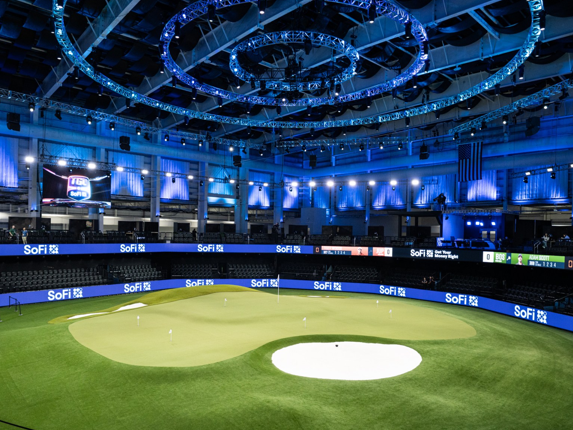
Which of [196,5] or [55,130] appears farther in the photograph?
[55,130]

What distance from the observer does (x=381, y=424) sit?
39.0ft

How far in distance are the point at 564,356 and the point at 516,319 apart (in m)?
10.00

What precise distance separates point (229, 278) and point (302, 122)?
19311 millimetres

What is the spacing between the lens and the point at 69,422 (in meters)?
11.7

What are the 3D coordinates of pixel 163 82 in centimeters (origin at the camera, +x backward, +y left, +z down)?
(-3008, 933, -986)

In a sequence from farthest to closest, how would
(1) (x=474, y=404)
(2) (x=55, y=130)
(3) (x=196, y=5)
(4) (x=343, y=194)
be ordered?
(4) (x=343, y=194) > (2) (x=55, y=130) > (3) (x=196, y=5) > (1) (x=474, y=404)

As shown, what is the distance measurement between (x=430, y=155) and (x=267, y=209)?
79.3 ft

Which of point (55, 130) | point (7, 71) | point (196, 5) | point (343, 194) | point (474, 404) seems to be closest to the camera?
point (474, 404)

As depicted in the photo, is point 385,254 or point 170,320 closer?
point 170,320

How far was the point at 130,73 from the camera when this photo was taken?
106ft

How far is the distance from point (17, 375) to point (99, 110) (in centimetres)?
2649

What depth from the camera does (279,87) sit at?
24703 mm

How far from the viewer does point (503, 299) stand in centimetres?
3210

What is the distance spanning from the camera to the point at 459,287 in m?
37.0

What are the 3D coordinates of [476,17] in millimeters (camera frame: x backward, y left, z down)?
(-20855, -9696, -9988)

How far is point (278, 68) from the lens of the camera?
94.0ft

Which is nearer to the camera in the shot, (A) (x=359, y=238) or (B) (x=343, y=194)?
(A) (x=359, y=238)

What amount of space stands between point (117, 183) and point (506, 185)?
42.1m

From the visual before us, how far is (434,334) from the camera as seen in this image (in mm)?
23256

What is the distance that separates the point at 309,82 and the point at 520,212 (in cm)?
3241

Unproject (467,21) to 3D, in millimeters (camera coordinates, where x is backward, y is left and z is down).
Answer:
(-22367, -9896, -10538)

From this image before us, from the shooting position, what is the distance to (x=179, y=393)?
14.1 meters
